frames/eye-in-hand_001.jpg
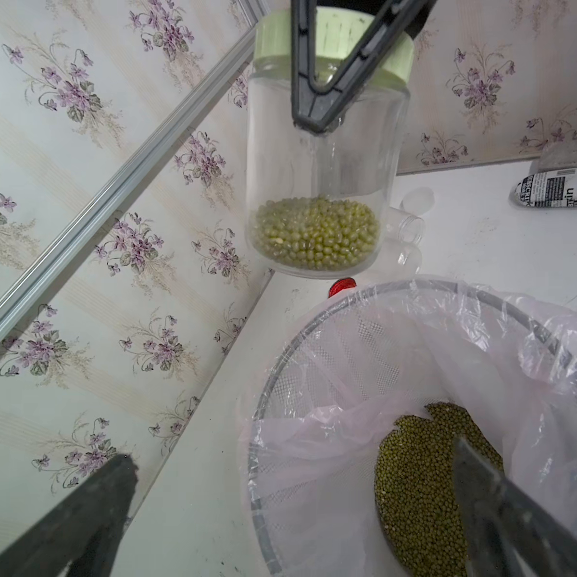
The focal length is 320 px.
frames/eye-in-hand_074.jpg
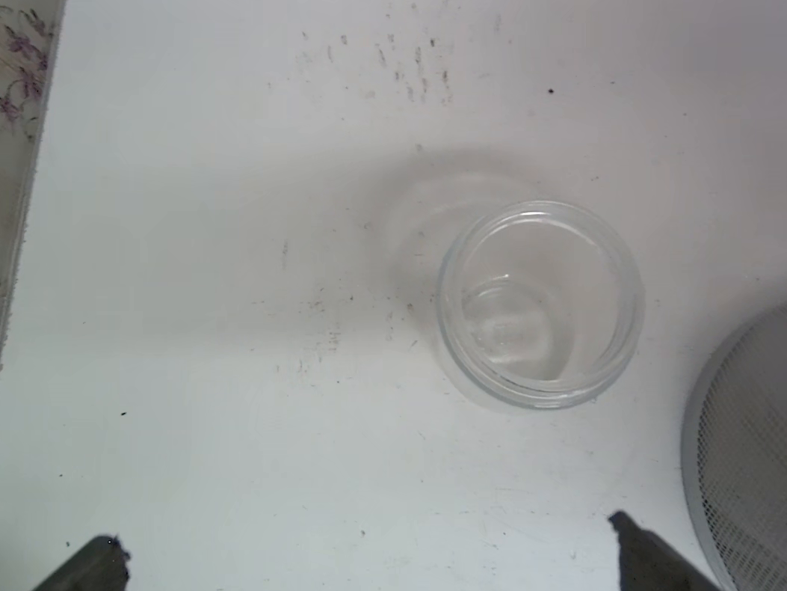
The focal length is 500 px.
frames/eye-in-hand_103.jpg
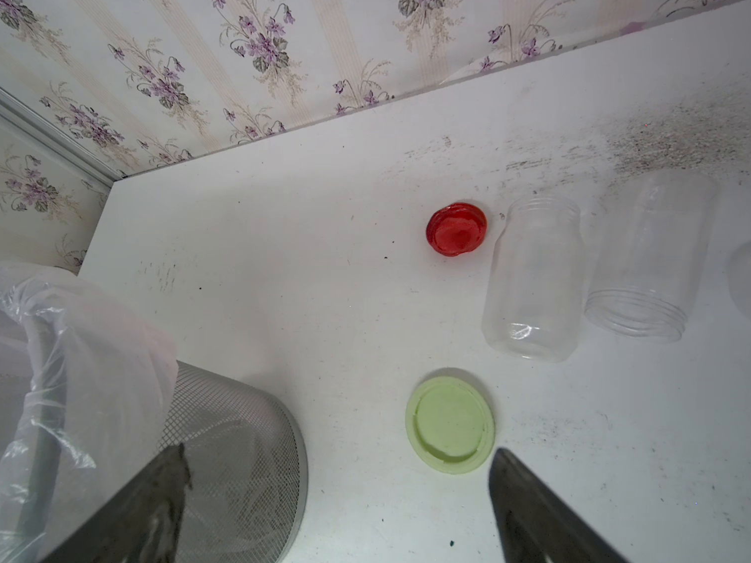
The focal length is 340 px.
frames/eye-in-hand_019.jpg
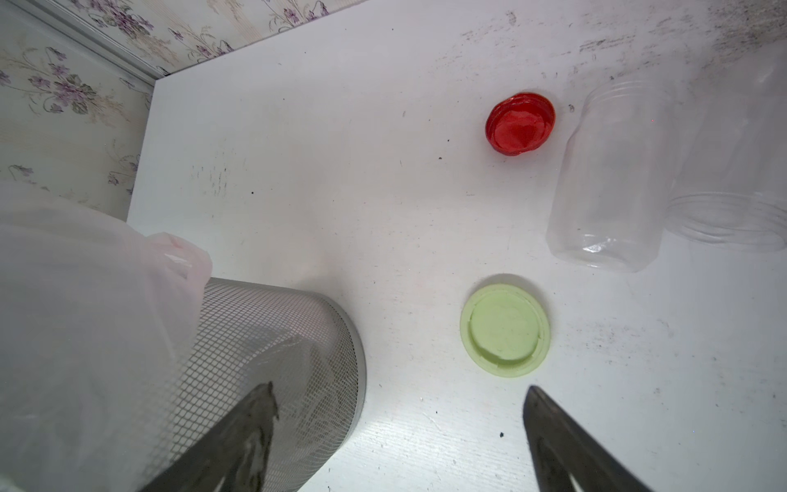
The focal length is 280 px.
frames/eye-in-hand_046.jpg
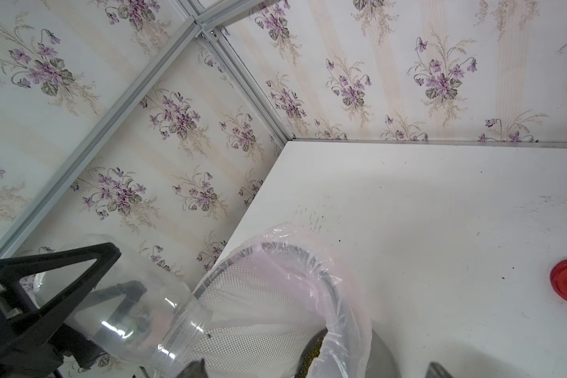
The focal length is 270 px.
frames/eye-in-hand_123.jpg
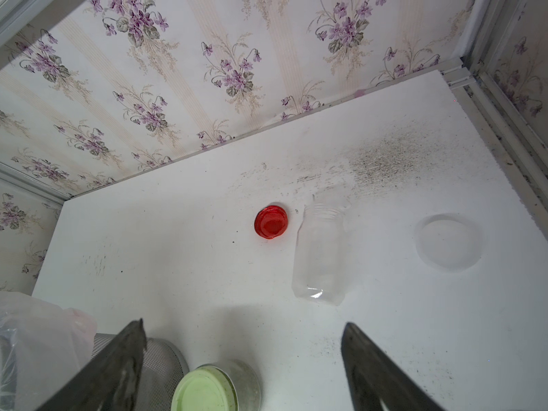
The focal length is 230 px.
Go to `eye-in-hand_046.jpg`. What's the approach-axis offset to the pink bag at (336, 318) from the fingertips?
4.0 inches

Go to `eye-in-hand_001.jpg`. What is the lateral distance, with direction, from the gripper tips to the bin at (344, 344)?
right 1.9 inches

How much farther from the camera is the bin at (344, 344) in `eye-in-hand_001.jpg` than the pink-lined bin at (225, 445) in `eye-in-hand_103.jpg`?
2.0 inches

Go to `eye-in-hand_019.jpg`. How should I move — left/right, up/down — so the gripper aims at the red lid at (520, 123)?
right 5.1 inches, then up 2.5 inches

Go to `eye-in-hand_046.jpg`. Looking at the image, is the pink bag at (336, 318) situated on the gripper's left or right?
right

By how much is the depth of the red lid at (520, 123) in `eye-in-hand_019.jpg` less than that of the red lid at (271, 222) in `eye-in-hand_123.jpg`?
6.1 inches

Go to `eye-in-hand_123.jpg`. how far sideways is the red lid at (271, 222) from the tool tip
right 2.3 inches

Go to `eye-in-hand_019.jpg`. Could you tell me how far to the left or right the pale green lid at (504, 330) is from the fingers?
right 4.0 inches

